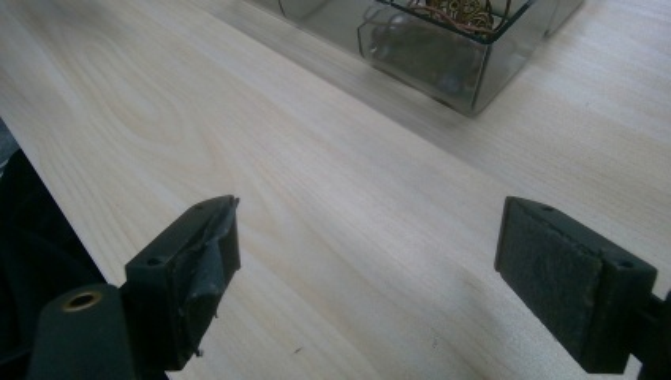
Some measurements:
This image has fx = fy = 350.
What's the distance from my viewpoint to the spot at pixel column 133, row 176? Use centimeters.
16.9 cm

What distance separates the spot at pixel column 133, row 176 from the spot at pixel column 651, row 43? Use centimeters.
25.3 cm

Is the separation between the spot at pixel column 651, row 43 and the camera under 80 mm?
no

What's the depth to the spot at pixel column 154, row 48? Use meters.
0.218 m

